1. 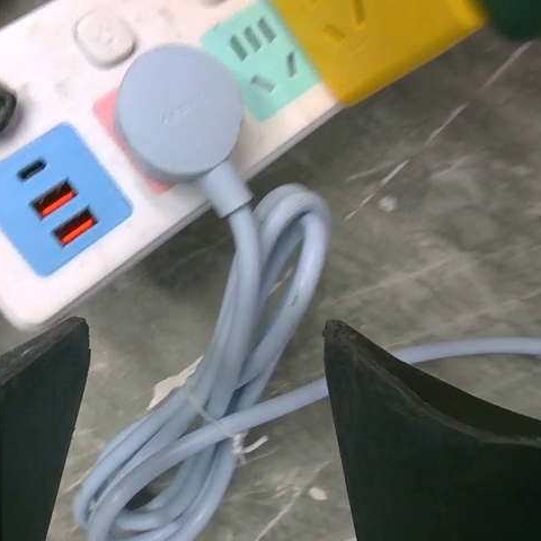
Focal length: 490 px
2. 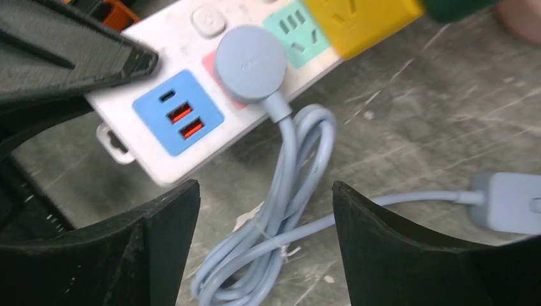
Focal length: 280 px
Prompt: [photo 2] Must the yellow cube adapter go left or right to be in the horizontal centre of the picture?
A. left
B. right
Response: A.

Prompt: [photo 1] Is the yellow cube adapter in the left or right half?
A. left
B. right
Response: B.

